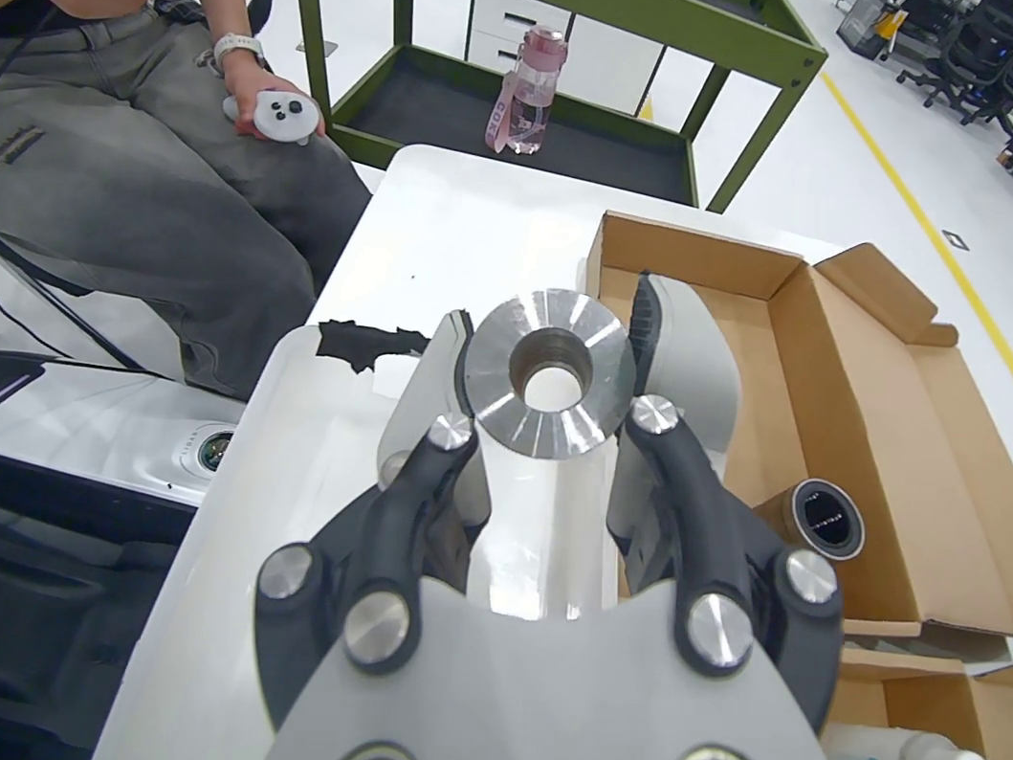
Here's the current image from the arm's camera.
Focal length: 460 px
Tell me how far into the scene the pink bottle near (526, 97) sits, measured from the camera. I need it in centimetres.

Somewhere near 81.4 cm.

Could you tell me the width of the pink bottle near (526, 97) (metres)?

roughly 0.099 m

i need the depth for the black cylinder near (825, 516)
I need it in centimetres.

I'd estimate 30.0 cm.

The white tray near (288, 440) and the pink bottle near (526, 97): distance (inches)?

I get 27.6 in.

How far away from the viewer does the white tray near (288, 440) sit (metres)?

The depth is 0.311 m.

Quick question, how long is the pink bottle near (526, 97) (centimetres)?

22.7 cm or so.

